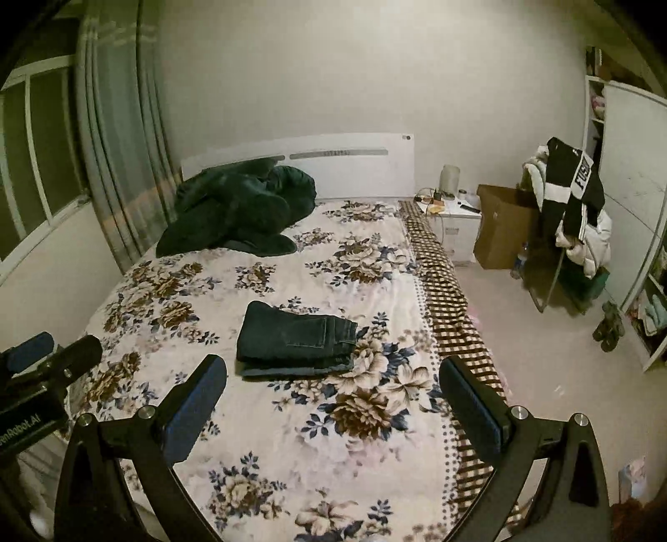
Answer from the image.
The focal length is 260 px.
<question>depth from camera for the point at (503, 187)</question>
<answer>Close to 1609 millimeters.</answer>
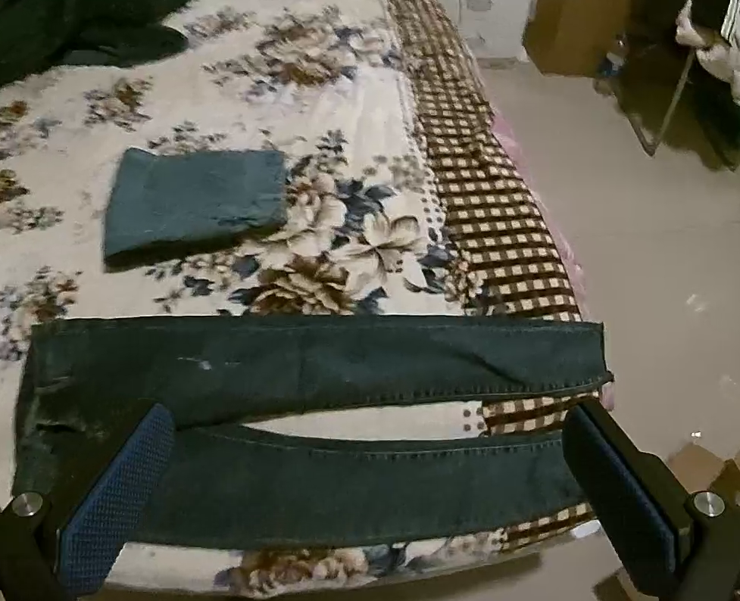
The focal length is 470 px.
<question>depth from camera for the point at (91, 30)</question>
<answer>Close to 877 millimeters.</answer>
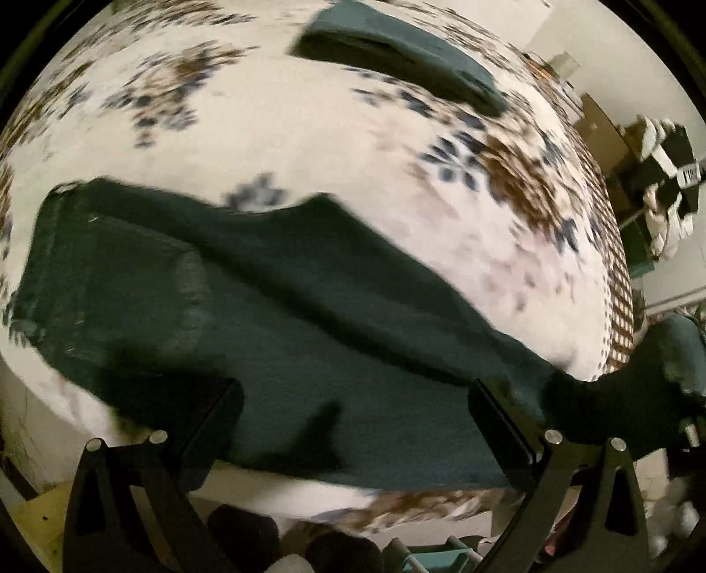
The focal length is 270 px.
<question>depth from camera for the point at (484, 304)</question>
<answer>Close to 205 millimeters.</answer>
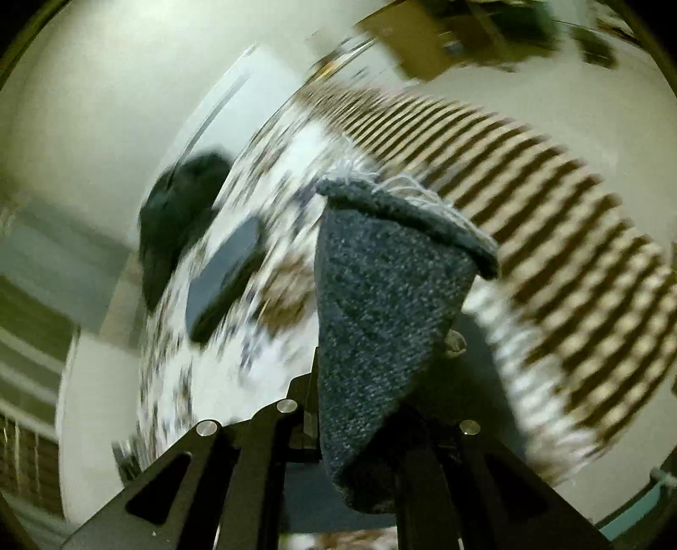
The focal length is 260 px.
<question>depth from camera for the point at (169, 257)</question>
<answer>Close to 1747 millimeters.</answer>
